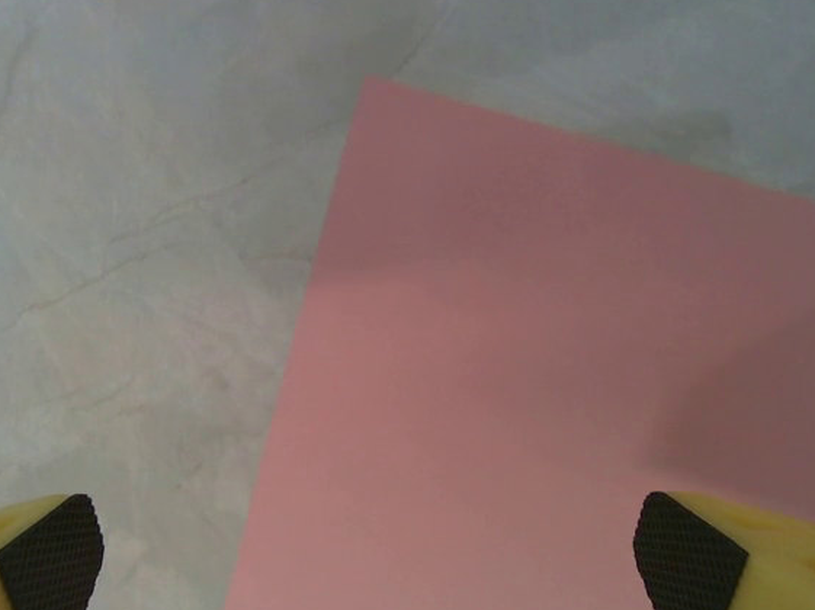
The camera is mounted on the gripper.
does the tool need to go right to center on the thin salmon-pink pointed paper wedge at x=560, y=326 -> Yep
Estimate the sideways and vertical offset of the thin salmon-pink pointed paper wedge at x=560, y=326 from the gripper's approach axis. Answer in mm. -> 36 mm right, 23 mm up
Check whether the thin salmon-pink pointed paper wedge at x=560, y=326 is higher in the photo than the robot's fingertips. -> Yep
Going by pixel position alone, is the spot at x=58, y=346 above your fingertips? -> Yep
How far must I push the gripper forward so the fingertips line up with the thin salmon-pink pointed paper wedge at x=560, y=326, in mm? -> Roughly 25 mm
